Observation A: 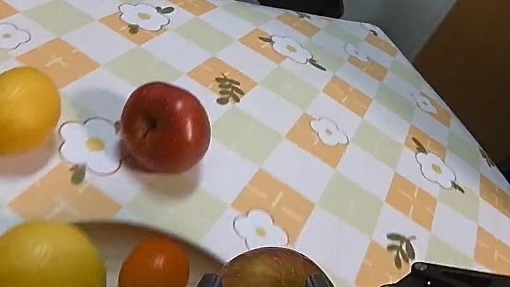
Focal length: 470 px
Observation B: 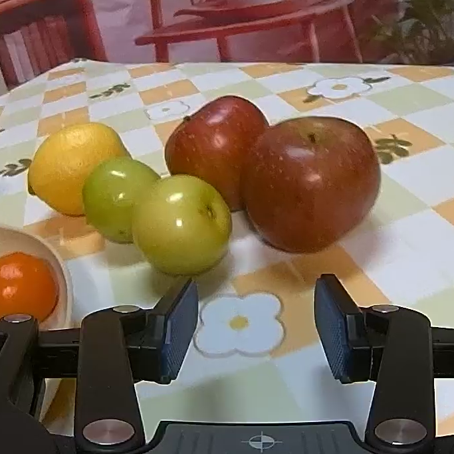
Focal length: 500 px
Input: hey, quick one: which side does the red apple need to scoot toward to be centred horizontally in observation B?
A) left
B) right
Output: A
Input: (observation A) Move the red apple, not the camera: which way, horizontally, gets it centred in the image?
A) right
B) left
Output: A
